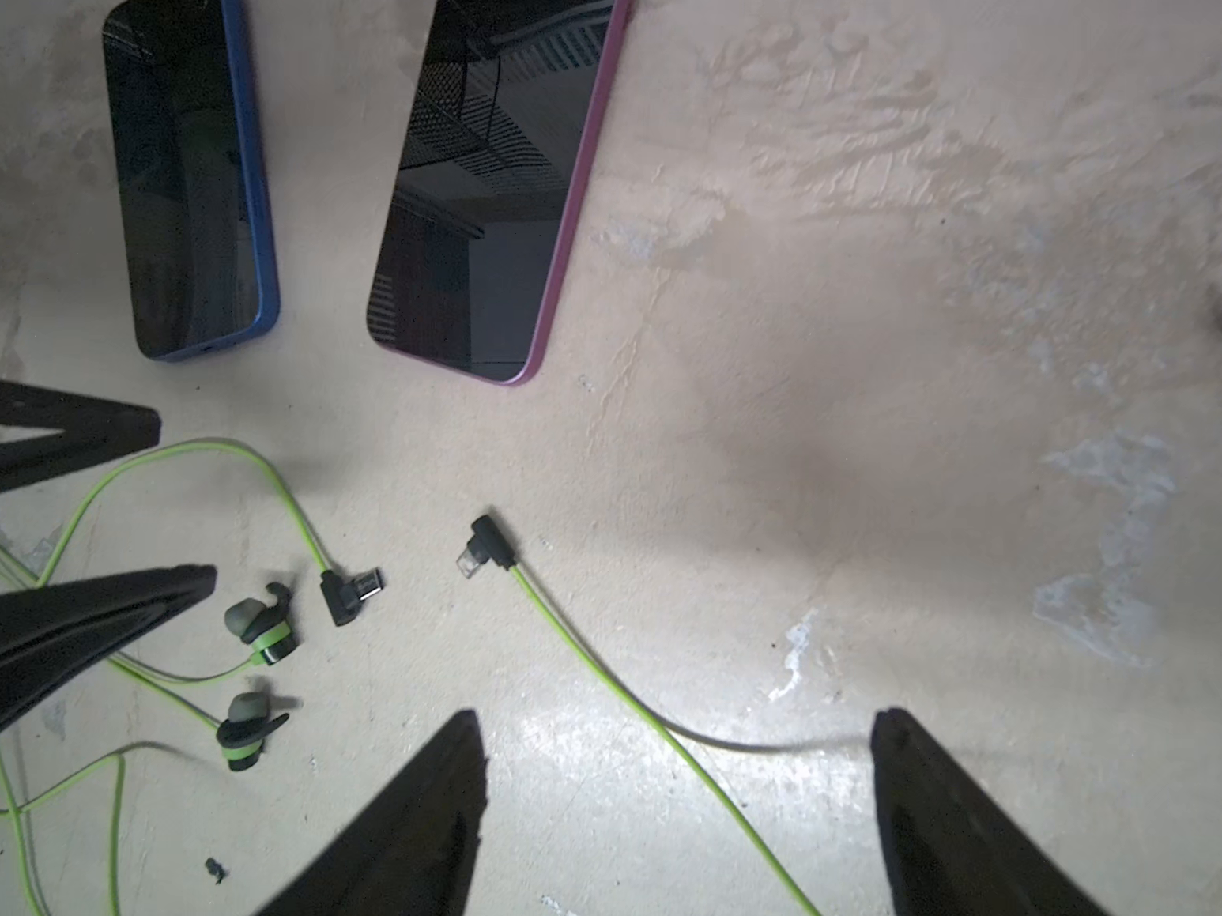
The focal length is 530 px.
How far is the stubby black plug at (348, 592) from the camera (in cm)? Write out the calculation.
Real span ~ 2.2 cm
Endpoints: (326, 601), (382, 579)
Span in the image = sqrt((382 - 326)**2 + (601 - 579)**2) = 60 px
Distance = focal length * real span / span in the image = 530 * 2.2 / 60 = 19.4 cm
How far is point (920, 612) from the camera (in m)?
0.159
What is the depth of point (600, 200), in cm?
18.8
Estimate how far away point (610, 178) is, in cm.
18.7
